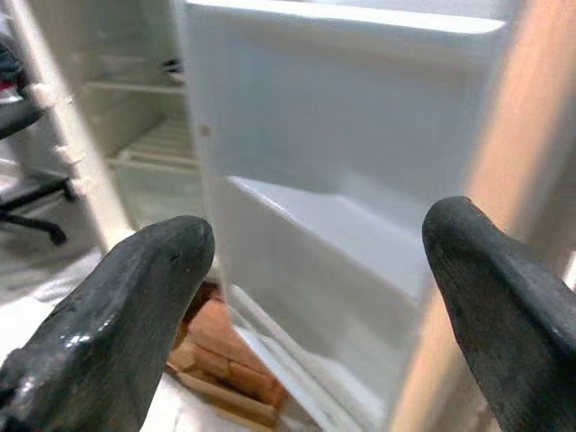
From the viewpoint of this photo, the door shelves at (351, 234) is 15.1 inches away.
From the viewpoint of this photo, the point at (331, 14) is 11.1 inches away.
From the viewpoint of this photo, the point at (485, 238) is 3.0 inches away.
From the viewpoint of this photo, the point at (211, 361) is 33.5 inches away.
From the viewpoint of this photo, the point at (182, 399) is 34.1 inches away.
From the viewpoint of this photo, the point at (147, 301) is 2.7 inches away.
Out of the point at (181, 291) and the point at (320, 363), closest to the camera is the point at (181, 291).
